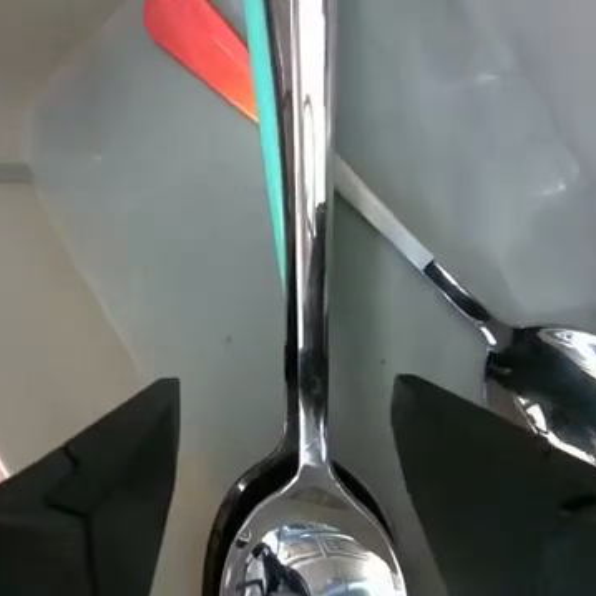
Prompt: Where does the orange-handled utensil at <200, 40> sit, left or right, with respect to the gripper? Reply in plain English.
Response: Horizontally, the orange-handled utensil at <200, 40> is offset from the gripper to the left.

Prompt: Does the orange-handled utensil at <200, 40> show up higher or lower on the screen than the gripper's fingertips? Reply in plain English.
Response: The orange-handled utensil at <200, 40> is higher in the image.

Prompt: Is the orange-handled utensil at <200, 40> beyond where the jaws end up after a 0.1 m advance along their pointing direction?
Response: nope

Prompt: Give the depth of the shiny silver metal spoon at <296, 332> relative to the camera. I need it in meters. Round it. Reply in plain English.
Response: The distance from the camera to the shiny silver metal spoon at <296, 332> comes out to 0.11 m.

